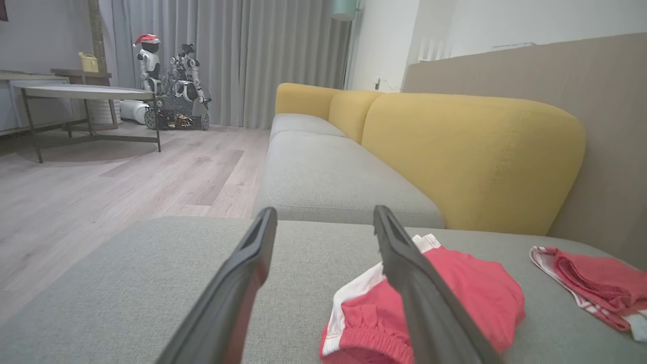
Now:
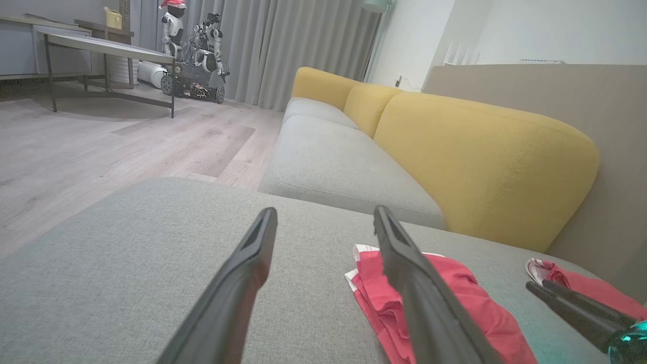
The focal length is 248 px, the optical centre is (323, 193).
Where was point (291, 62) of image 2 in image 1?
[270, 81]
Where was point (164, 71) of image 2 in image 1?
[146, 106]
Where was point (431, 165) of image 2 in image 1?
[421, 163]
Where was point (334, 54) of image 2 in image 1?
[311, 67]
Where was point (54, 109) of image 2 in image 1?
[40, 160]
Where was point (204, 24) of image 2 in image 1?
[180, 55]
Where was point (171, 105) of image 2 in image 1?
[156, 139]
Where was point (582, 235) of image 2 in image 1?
[581, 212]
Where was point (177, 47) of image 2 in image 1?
[156, 82]
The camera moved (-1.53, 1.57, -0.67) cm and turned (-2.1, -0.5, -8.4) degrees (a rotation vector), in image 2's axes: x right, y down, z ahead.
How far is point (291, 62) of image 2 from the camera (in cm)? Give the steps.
Same point in image 1: (270, 81)
Lens distortion: small
With the camera's turn undone = (270, 81) rotated by (2.1, 0.5, 8.4) degrees = (289, 64)
Parallax in x = 289 - 291 = -2 px, too small to triangulate
Estimated depth: about 338.0 cm
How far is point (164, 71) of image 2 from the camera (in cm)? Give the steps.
Same point in image 1: (146, 106)
Lens distortion: small
With the camera's turn undone = (146, 106) rotated by (2.1, 0.5, 8.4) degrees = (162, 71)
Parallax in x = 162 - 164 = -2 px, too small to triangulate
Estimated depth: about 268.5 cm
